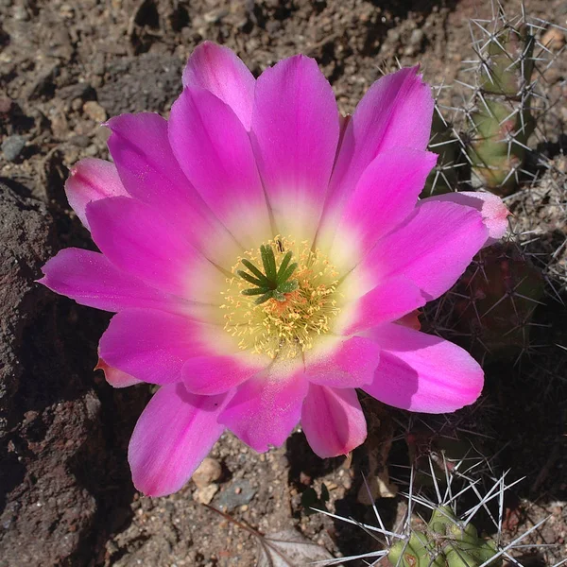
(1) Does the pink flower at (272, 262) stretch wider than 100 millimeters?
Solution: no
(2) how wide the flower center is?
Solution: roughly 23 millimeters
(3) Let's figure out how wide the green pistil is.
Solution: roughly 12 millimeters
(4) depth from camera for the pink flower at (272, 262)
Solution: roughly 194 millimeters
(5) Can I get the width of the flower petal at (294, 142)?
Solution: roughly 16 millimeters
